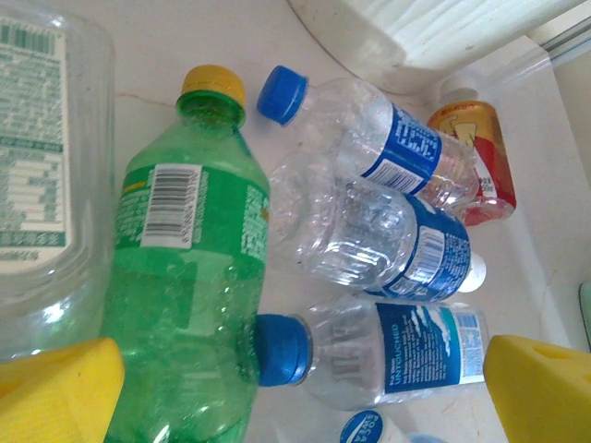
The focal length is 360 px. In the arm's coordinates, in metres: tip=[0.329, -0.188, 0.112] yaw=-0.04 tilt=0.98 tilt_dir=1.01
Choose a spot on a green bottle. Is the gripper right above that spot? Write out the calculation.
Green bottle: at (186, 278)
Spot straight below the gripper: (232, 356)
Error right in the image ≈ -0.020 m
Error up in the image ≈ 0.024 m
Image right, in the arm's axes = (cos(yaw), sin(yaw)) = (cos(-0.04), sin(-0.04)) = (0.999, -0.040)
Image up, in the arm's axes = (-sin(yaw), cos(yaw)) = (0.040, 0.999)
Move = error right × image right + error up × image up = -0.020 × (0.999, -0.040) + 0.024 × (0.040, 0.999) = (-0.019, 0.025) m
Goal = tip + move = (0.329, -0.188) + (-0.019, 0.025) = (0.310, -0.163) m
Distance to move = √((-0.019)² + 0.025²) = 0.031 m
Lined up (within 0.02 m)? 0.031 ≥ 0.02, so no
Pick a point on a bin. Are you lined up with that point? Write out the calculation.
Bin: at (416, 31)
Spot straight below the gripper: (232, 356)
Error right in the image ≈ 0.118 m
Error up in the image ≈ 0.207 m
Image right, in the arm's axes = (cos(yaw), sin(yaw)) = (cos(-0.04), sin(-0.04)) = (0.999, -0.040)
Image up, in the arm's axes = (-sin(yaw), cos(yaw)) = (0.040, 0.999)
Move = error right × image right + error up × image up = 0.118 × (0.999, -0.040) + 0.207 × (0.040, 0.999) = (0.126, 0.202) m
Goal = tip + move = (0.329, -0.188) + (0.126, 0.202) = (0.455, 0.014) m
Distance to move = √(0.126² + 0.202²) = 0.238 m
Lined up (within 0.02 m)? 0.238 ≥ 0.02, so no
